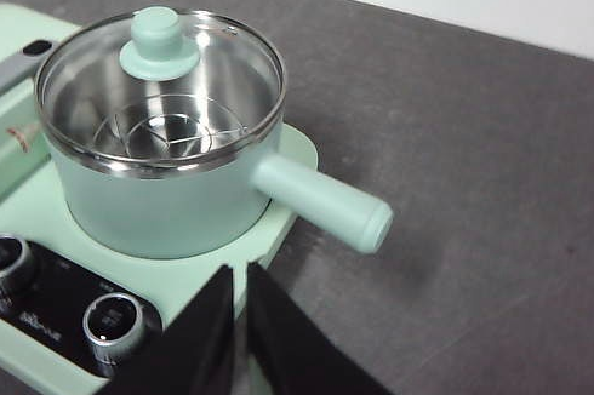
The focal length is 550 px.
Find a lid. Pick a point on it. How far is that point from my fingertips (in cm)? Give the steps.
Where the fingertips would meet: at (242, 281), depth ≈ 12.3 cm
Lid: at (156, 92), depth ≈ 36.8 cm
Ahead = object depth − fingertip depth = 36.8 − 12.3 = 24.5 cm
Right of the fingertips ≈ -5.5 cm
Down from the fingertips ≈ -6.9 cm
Total distance = √(ahead² + right² + down²) = √(24.5² + (-5.5)² + (-6.9)²) = 26.0 cm
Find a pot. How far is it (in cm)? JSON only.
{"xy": [196, 121], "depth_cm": 38.6}
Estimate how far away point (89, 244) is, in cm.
35.8
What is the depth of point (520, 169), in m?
0.49
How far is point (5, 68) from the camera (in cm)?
37.6
